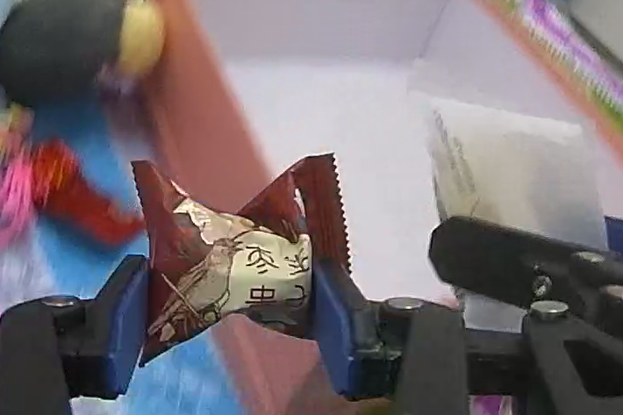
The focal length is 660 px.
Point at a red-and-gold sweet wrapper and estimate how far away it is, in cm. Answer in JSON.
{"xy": [217, 263], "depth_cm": 14.3}
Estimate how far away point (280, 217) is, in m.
0.159
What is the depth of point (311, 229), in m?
0.157
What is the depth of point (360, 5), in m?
0.590
